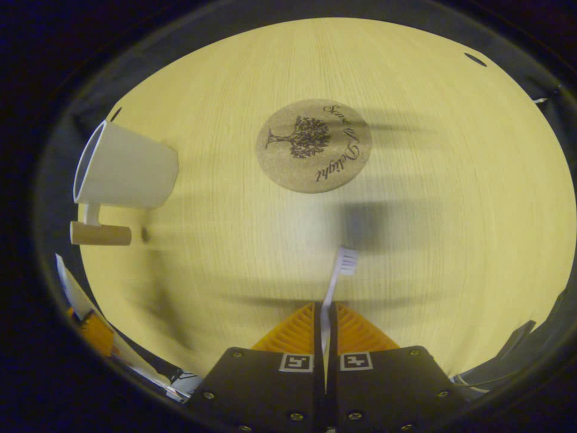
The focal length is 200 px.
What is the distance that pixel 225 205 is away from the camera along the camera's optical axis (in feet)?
0.52

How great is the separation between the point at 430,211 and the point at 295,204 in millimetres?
104

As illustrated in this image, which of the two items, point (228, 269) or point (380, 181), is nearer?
point (380, 181)

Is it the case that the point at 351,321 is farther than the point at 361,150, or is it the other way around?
the point at 361,150

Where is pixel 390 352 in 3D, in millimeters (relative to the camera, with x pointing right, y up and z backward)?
(41, -70, -56)

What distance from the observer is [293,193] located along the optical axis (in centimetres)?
14.4

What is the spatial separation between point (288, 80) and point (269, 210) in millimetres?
150

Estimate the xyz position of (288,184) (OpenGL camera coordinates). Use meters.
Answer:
(-0.001, 0.027, -0.144)

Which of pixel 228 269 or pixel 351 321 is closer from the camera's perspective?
pixel 351 321

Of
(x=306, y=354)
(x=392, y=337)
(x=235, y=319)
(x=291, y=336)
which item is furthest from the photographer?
(x=235, y=319)

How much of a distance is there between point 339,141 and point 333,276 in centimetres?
11.7

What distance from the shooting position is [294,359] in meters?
0.06

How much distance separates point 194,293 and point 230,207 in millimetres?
106

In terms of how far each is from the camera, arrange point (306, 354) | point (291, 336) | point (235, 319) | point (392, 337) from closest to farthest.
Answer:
point (306, 354) < point (291, 336) < point (392, 337) < point (235, 319)

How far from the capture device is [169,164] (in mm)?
160

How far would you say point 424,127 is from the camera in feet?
0.39

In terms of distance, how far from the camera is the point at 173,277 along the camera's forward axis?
0.563ft

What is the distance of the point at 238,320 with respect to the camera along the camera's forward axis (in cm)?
15.3

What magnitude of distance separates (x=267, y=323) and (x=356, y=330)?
3.44 inches

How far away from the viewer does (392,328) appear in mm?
122

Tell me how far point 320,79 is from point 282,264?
7.68 inches

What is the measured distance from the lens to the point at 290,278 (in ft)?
0.47

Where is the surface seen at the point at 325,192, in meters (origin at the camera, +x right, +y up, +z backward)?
(0.027, 0.020, -0.138)
